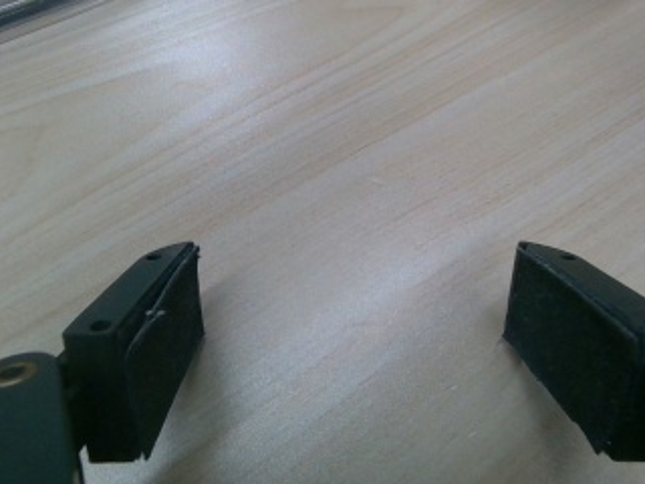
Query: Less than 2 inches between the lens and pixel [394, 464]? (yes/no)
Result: no
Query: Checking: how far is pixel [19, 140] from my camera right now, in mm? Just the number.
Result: 131
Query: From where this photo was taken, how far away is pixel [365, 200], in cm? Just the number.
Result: 12.4
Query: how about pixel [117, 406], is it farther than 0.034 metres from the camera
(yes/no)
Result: yes
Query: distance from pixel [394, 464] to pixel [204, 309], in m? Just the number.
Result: 0.056
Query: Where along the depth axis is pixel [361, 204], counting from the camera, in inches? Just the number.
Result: 4.9
